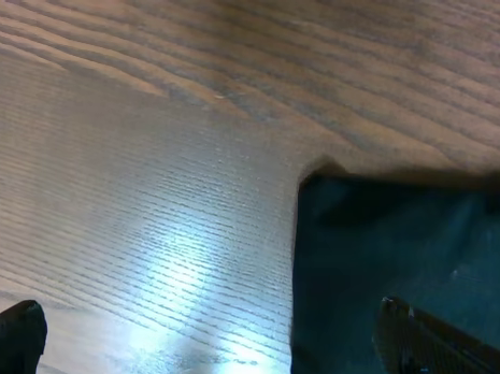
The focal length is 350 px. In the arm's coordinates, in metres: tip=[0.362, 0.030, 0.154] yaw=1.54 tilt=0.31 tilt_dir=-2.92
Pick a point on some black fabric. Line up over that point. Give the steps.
Black fabric: at (445, 248)
Spot straight below the gripper: (226, 204)
Error right in the picture ≈ 0.160 m
Error up in the picture ≈ -0.028 m
Picture right, in the arm's axes = (cos(yaw), sin(yaw)) = (cos(1.54), sin(1.54)) = (0.031, 1.000)
Picture up, in the arm's axes = (-sin(yaw), cos(yaw)) = (-1.000, 0.031)
Move = error right × picture right + error up × picture up = 0.160 × (0.031, 1.000) + (-0.028) × (-1.000, 0.031) = (0.033, 0.159) m
Goal = tip + move = (0.362, 0.030) + (0.033, 0.159) = (0.395, 0.189) m
Distance to move = √(0.033² + 0.159²) = 0.162 m
Lined up before moving (within 0.02 m)? 0.162 ≥ 0.02, so no
